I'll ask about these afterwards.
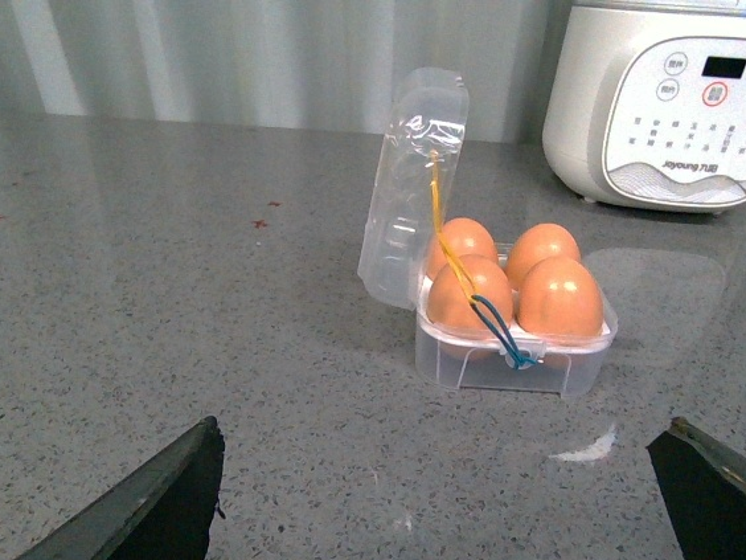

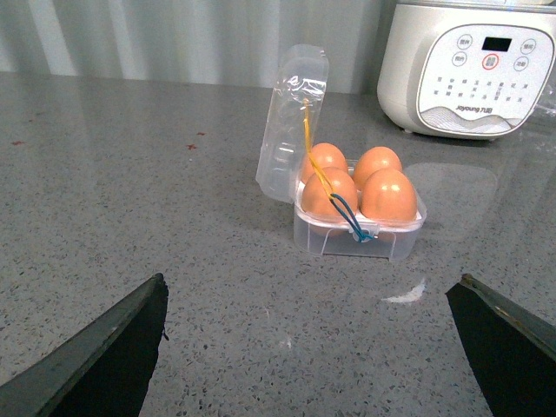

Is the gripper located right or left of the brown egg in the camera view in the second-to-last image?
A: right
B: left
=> B: left
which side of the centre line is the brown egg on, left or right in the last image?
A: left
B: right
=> B: right
